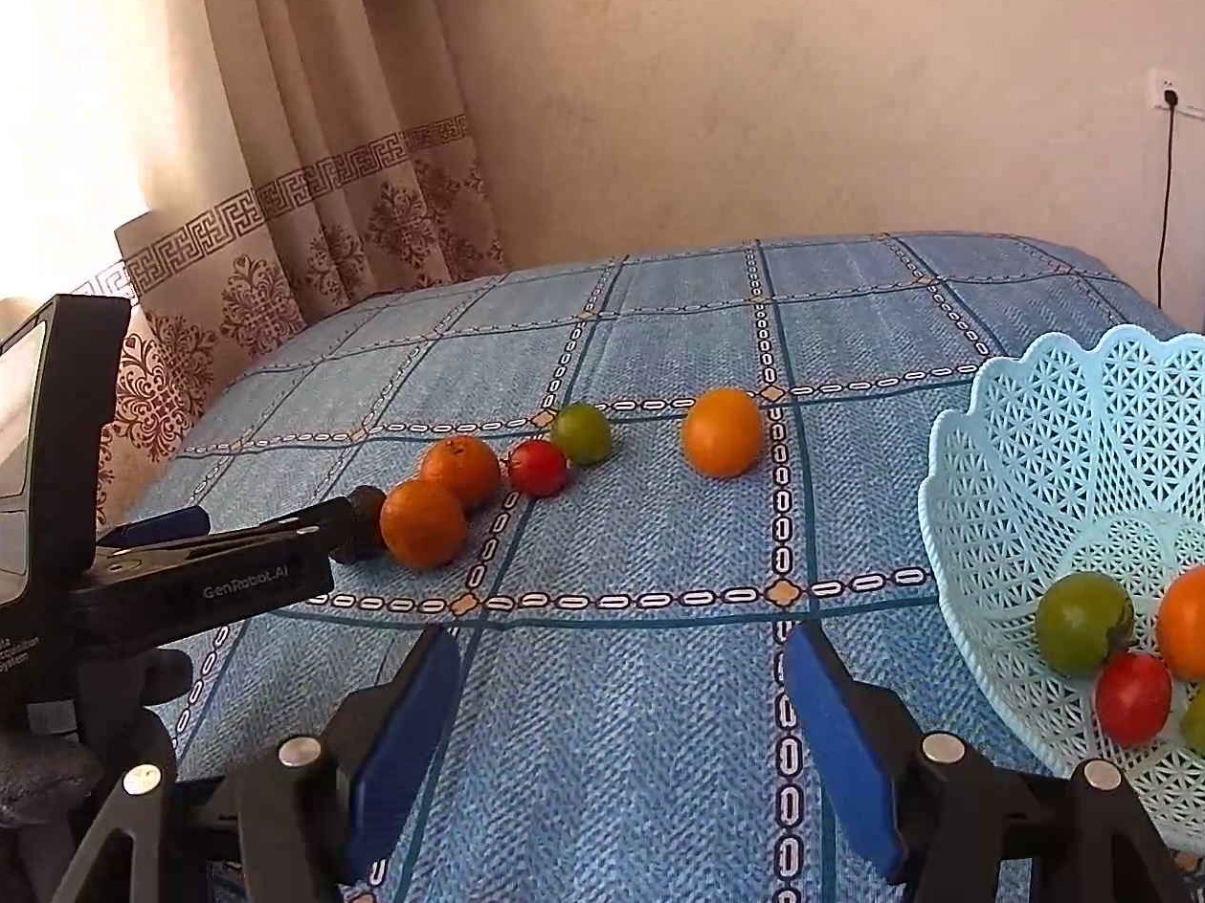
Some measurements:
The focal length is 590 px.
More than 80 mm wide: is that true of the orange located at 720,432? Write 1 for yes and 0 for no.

0

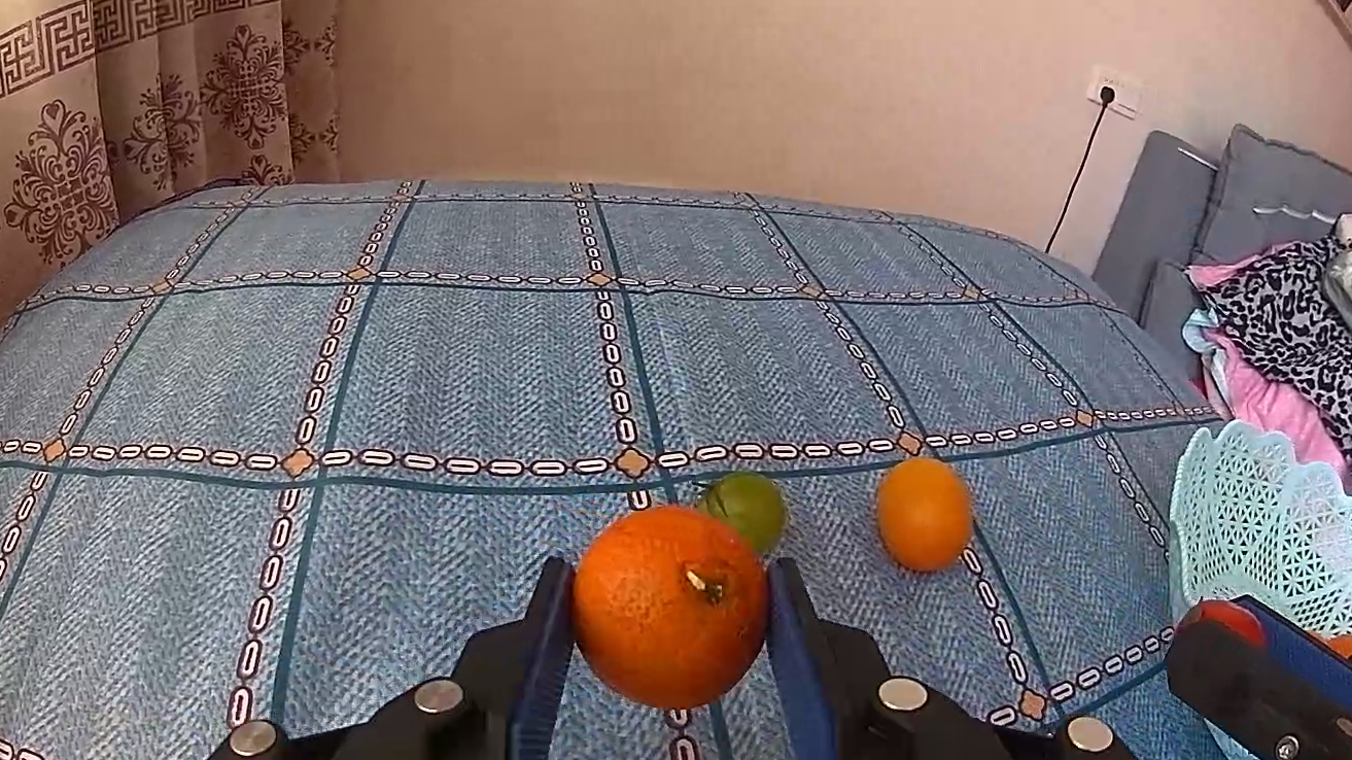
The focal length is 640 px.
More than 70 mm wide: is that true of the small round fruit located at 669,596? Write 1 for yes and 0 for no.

0

